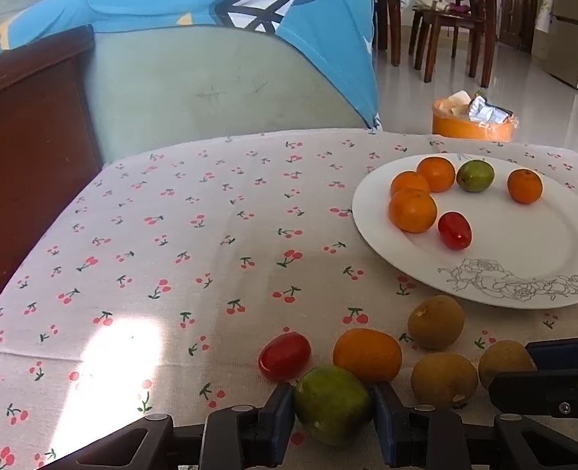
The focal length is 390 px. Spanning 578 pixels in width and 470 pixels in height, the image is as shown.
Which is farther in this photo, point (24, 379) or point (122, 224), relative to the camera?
point (122, 224)

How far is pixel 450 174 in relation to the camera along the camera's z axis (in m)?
0.302

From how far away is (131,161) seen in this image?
428 millimetres

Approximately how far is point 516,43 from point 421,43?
265.6cm

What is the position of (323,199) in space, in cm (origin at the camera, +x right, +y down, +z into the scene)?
(2.8, -2.9, 32.3)

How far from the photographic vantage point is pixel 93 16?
0.357m

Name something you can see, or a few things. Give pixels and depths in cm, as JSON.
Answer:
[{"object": "small tomato", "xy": [284, 356], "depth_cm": 17.8}, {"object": "green fruit", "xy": [332, 404], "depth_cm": 12.7}, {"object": "white plate", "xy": [563, 248], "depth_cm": 23.8}]

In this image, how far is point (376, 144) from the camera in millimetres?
402

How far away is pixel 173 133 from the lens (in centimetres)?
43.2

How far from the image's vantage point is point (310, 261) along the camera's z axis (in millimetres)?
257

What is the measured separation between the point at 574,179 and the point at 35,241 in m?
0.543

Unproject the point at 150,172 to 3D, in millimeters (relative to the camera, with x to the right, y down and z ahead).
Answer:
(-145, -68, 397)

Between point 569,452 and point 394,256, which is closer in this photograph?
point 569,452

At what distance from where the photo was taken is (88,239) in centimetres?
30.1

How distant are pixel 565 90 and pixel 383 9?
144.2 cm

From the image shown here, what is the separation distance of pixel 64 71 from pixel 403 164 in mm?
361

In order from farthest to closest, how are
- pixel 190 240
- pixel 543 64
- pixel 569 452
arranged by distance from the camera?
pixel 543 64 → pixel 190 240 → pixel 569 452

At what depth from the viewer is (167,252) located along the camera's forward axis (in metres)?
0.277
